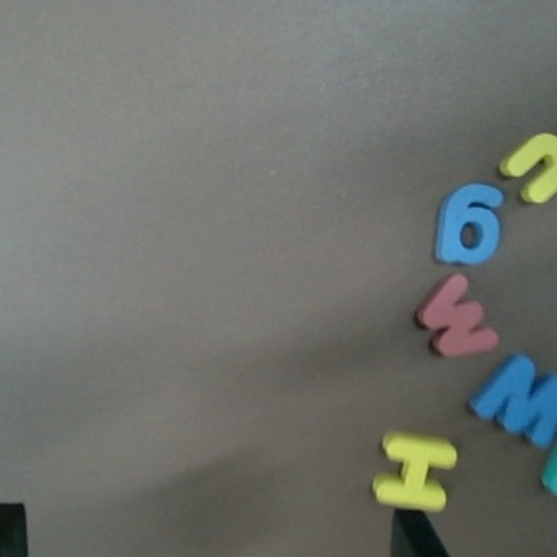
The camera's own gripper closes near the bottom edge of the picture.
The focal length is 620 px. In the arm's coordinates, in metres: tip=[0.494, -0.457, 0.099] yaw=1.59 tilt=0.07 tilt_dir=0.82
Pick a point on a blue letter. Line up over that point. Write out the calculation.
Blue letter: at (525, 402)
Going straight down, the gripper lands at: (213, 417)
Offset right in the picture: about 0.134 m
Offset up in the picture: about 0.004 m
Picture right, in the arm's axes = (cos(yaw), sin(yaw)) = (cos(1.59), sin(1.59)) = (-0.019, 1.000)
Picture up, in the arm's axes = (-sin(yaw), cos(yaw)) = (-1.000, -0.019)
Move = offset right * picture right + offset up * picture up = 0.134 * (-0.019, 1.000) + 0.004 * (-1.000, -0.019) = (-0.007, 0.134) m
New position = tip + move = (0.494, -0.457) + (-0.007, 0.134) = (0.487, -0.323) m
Distance to move = sqrt((-0.007)^2 + 0.134^2) = 0.134 m
Lined up to begin with (within 0.02 m)? 0.134 >= 0.02, so no
